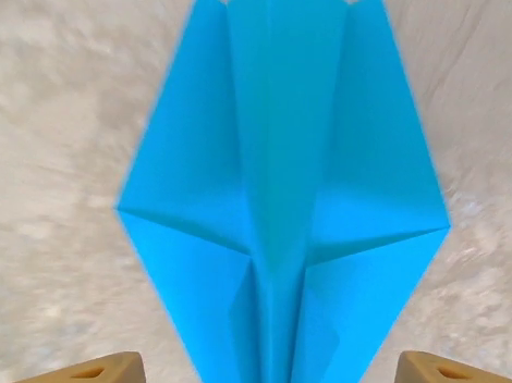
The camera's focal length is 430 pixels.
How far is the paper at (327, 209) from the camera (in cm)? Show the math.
Real size ~ 11.7 cm
Opposite edges: (144, 266), (435, 177)
Size in the image = sqrt((435 - 144)**2 + (266 - 177)**2) = 304 px
Distance = focal length * real size / size in the image = 430 * 11.7 / 304 = 16.5 cm
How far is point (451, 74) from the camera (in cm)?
17.3
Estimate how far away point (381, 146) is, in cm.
17.0
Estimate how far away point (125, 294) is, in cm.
18.2
